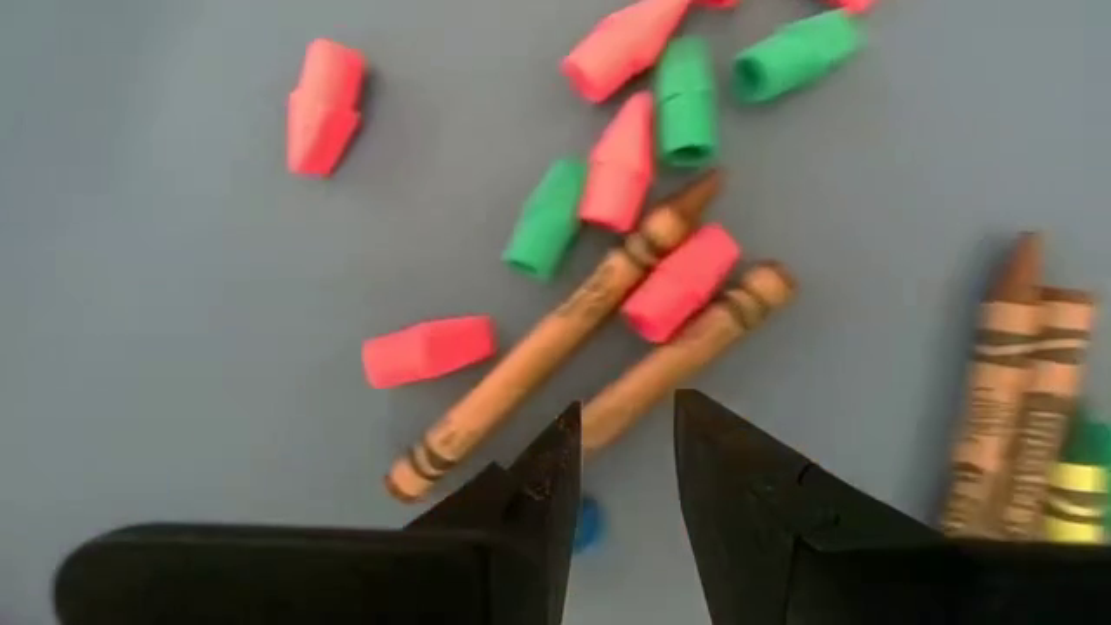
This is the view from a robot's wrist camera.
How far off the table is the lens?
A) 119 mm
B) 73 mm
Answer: A
